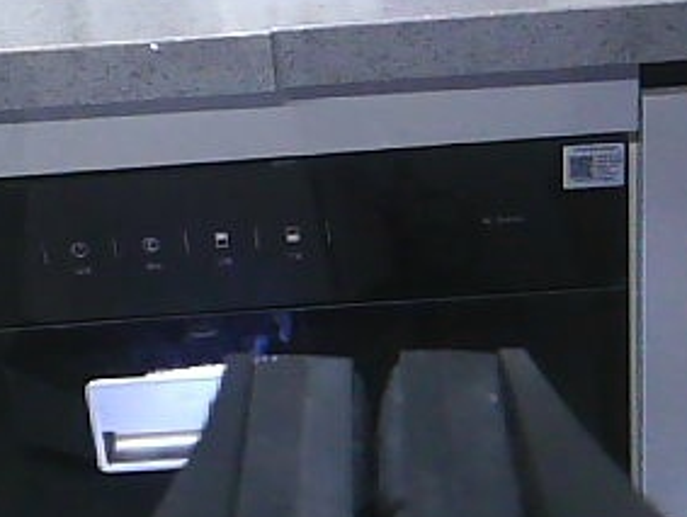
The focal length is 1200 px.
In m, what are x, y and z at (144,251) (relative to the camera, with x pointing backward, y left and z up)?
(-0.816, 0.133, 0.006)

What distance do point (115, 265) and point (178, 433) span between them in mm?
134

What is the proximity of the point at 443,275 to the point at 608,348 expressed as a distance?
0.13 metres

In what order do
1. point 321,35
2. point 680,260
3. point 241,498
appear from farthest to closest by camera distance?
point 680,260, point 321,35, point 241,498

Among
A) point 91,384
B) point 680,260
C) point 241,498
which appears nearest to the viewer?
point 241,498

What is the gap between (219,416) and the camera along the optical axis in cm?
10.5

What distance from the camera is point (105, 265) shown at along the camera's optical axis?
32.34 inches

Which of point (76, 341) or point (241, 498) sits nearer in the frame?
point (241, 498)

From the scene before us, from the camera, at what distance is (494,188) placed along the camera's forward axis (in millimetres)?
786

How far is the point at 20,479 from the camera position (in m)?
0.90

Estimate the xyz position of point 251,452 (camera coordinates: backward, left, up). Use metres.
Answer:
(-0.098, 0.007, -0.015)

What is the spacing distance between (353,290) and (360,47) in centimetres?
17.7

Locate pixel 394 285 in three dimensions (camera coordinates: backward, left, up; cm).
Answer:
(-82.0, -3.5, -1.8)

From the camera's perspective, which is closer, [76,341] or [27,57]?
[27,57]

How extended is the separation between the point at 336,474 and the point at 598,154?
0.70m

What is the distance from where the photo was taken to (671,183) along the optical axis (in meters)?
0.77

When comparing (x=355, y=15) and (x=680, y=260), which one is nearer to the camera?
(x=355, y=15)

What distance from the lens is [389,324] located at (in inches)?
32.81

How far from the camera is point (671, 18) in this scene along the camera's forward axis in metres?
0.72

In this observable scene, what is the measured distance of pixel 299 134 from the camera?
771 mm

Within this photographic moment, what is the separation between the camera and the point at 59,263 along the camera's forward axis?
82.2 centimetres

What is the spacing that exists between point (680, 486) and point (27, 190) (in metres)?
0.50

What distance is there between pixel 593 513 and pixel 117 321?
77.1 cm
